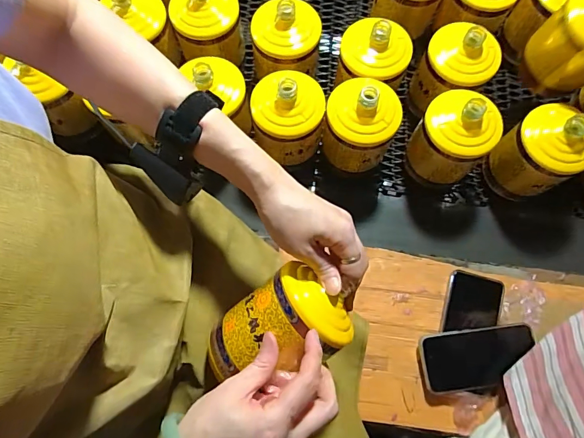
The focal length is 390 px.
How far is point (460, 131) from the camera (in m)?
0.508
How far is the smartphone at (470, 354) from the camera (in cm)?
54.2
